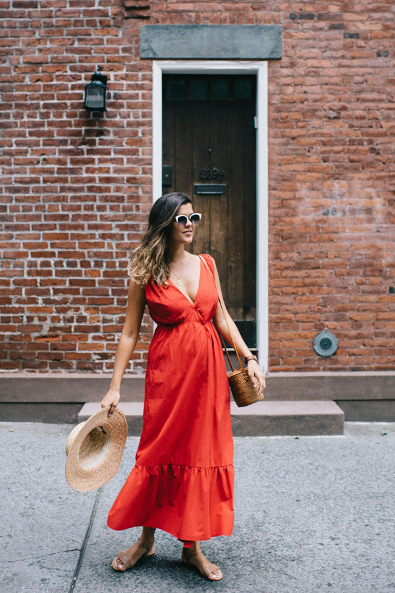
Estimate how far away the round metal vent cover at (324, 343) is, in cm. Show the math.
Endpoints: (325, 330), (325, 356)
Real span ≈ 26.1 cm
Span in pixels = 356 − 330 = 26 px
Focal length ≈ 510 px
Depth = focal length × real span / span in pixels = 510 × 26.1 / 26 = 512.0 cm
